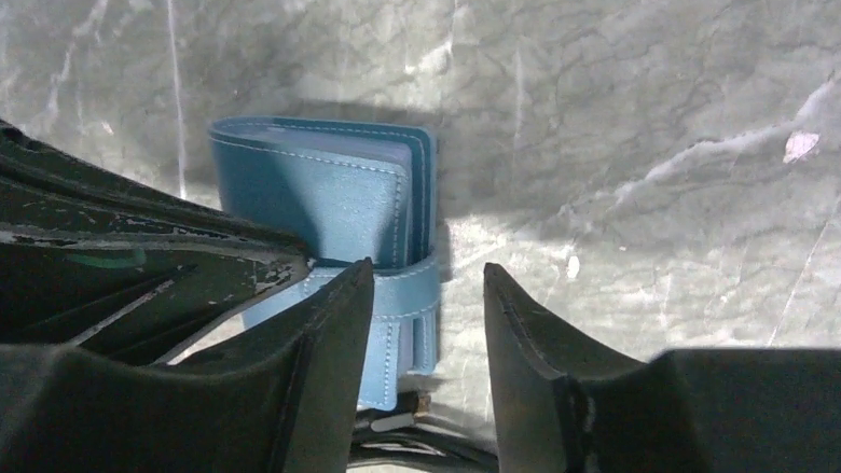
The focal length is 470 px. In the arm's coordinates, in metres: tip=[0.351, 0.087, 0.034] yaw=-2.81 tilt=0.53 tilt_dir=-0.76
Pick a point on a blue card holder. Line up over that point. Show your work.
Blue card holder: pixel (326, 179)
Where the gripper would land: (439, 249)
Error right in the image ≈ -0.034 m
Error up in the image ≈ 0.028 m
Image right, in the arm's axes = (cos(yaw), sin(yaw)) = (cos(-2.81), sin(-2.81)) = (-0.946, -0.326)
Image up, in the arm's axes = (-sin(yaw), cos(yaw)) = (0.326, -0.946)
Move = error right × image right + error up × image up = -0.034 × (-0.946, -0.326) + 0.028 × (0.326, -0.946) = (0.041, -0.015) m
Target = tip + move = (0.351, 0.087) + (0.041, -0.015) = (0.392, 0.072) m
Length of the move = √(0.041² + (-0.015)²) = 0.044 m
Lined up to begin with (within 0.02 m)? 0.044 ≥ 0.02, so no
